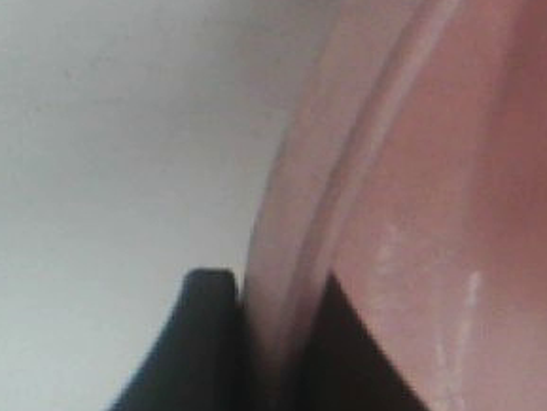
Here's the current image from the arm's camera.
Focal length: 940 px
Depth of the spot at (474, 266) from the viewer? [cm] Around 12 centimetres
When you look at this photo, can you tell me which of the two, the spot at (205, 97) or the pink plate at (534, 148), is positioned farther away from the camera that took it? The spot at (205, 97)
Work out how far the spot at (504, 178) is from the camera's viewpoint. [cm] Around 12 centimetres
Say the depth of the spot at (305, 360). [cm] Around 10 centimetres
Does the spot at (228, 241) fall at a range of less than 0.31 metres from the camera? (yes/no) Yes
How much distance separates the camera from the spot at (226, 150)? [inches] Around 7 inches
